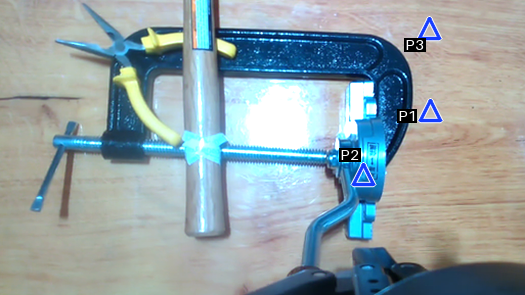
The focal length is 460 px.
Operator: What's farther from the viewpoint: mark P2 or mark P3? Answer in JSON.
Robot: {"estimate": "mark P3"}
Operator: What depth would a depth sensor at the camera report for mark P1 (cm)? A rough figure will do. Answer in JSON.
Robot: {"estimate_cm": 46}
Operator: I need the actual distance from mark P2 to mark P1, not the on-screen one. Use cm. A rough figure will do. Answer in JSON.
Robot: {"estimate_cm": 14}
